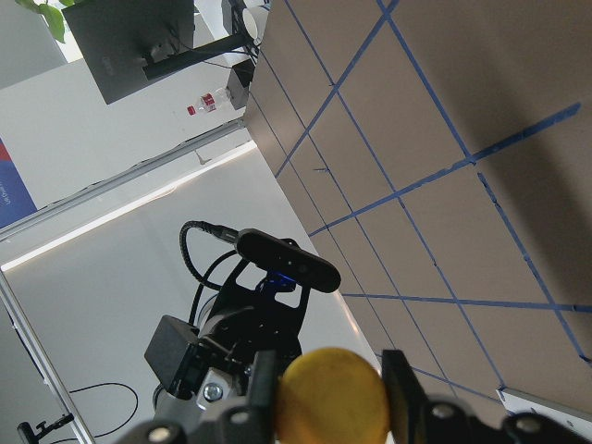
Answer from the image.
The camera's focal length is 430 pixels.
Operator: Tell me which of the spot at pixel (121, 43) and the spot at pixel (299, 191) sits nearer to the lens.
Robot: The spot at pixel (121, 43).
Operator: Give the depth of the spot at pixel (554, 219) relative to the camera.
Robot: 532 mm.
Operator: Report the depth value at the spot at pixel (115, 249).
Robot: 2341 mm.
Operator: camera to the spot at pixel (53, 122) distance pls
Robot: 2438 mm.
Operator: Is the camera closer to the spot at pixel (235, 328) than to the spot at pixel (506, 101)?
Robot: Yes.
